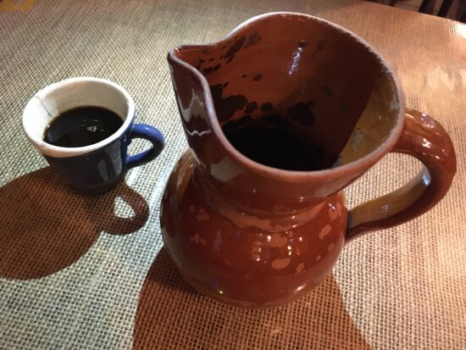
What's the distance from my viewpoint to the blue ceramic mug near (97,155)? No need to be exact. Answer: 436 millimetres
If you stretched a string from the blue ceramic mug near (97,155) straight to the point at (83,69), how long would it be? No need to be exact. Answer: 183 millimetres
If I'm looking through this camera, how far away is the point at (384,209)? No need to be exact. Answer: 410 millimetres
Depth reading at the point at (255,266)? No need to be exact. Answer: 385 millimetres
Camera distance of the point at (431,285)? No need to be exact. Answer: 463 millimetres
